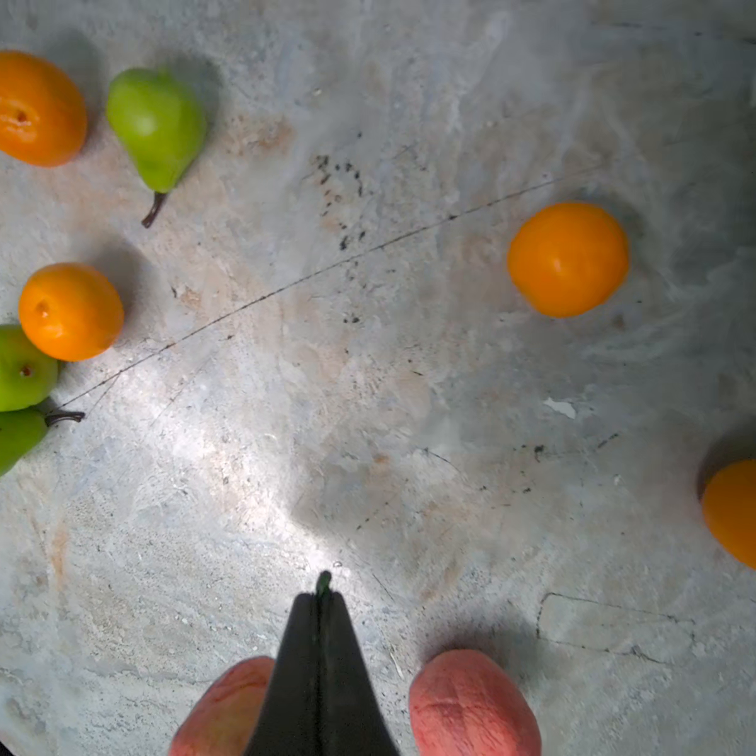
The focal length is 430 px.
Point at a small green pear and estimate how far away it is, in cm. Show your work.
Location: (154, 111)
Endpoints: (128, 151), (206, 125)
Apparent span = √((206 - 128)² + (151 - 125)²) = 82 px
Actual span ≈ 2.6 cm
Distance from the camera = focal length × actual span / apparent span = 430 × 2.6 / 82 = 13.6 cm
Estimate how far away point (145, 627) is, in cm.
18.6
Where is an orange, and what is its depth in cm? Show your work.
Location: (570, 263)
Endpoints: (534, 215), (605, 300)
Apparent span = √((605 - 534)² + (300 - 215)²) = 111 px
Actual span ≈ 3.0 cm
Distance from the camera = focal length × actual span / apparent span = 430 × 3.0 / 111 = 11.6 cm
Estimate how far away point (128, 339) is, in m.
0.169
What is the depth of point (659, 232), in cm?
14.0
